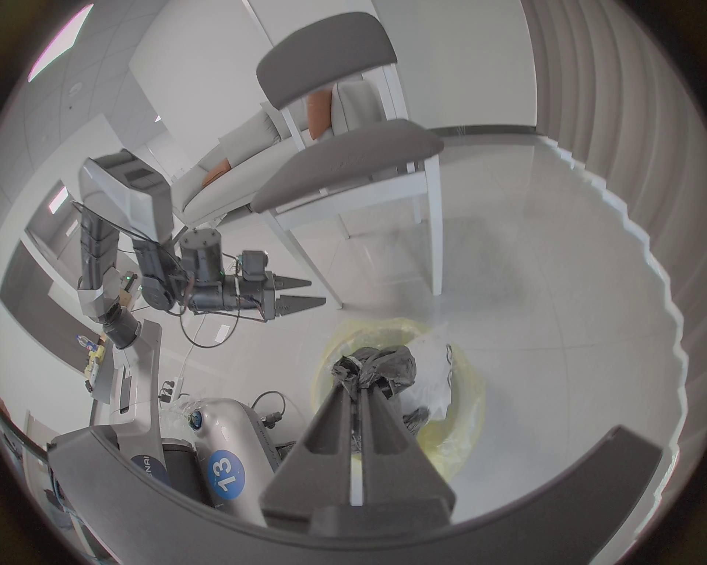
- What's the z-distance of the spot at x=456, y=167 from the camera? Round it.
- I'd estimate 96 cm.
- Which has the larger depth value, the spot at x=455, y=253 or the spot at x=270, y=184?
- I'd go with the spot at x=455, y=253.
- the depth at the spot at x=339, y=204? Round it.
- Looks like 34 cm.
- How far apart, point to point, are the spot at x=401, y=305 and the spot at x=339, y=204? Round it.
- It comes to 38 cm.
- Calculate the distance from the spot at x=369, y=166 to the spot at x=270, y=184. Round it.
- ~24 cm
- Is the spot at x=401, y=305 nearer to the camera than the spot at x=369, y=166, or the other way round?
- It's the spot at x=369, y=166.
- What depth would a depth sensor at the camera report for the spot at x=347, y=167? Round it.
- It's 28 cm away.
